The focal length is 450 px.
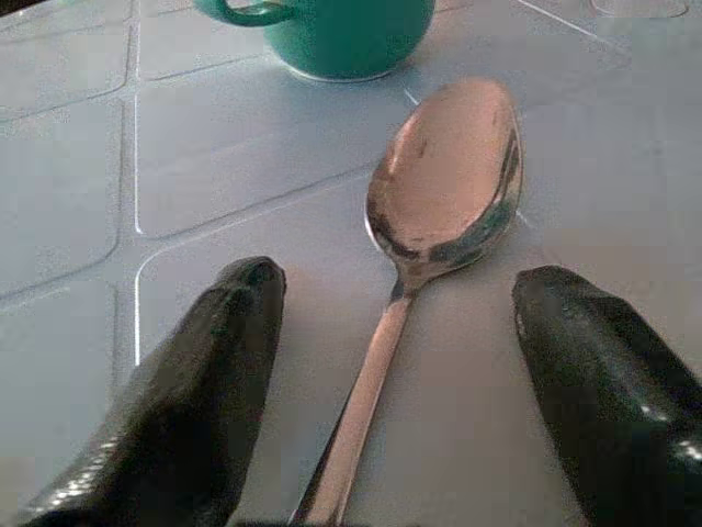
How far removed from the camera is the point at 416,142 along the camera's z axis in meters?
0.129

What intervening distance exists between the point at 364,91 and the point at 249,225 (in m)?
0.083

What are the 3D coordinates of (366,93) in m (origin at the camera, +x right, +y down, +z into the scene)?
(0.007, -0.065, 0.177)

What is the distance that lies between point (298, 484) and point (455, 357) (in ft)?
0.136

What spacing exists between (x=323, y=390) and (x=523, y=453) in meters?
0.040

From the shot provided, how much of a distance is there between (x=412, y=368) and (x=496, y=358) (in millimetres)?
18

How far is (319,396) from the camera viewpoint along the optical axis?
9.2 centimetres

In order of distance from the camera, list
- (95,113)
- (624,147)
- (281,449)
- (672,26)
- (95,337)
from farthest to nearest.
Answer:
(672,26), (95,113), (624,147), (95,337), (281,449)

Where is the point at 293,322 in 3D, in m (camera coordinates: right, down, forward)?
(-0.013, 0.015, 0.105)

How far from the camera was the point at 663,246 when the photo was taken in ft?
0.382

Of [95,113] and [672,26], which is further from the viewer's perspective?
[672,26]

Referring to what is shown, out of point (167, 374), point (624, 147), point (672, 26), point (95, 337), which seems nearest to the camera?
point (167, 374)

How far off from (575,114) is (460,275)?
0.089m

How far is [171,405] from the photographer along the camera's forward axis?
5.7 centimetres

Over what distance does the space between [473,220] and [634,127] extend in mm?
83

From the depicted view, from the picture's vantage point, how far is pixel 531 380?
3.61 inches

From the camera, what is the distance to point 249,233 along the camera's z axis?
0.127m

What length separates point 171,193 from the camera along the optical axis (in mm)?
139

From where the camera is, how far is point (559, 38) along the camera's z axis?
0.203 metres

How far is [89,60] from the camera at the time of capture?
20.5cm

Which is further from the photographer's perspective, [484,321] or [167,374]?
[484,321]

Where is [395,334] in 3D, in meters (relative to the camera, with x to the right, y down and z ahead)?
(0.010, 0.017, 0.101)

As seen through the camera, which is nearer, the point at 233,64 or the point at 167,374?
the point at 167,374
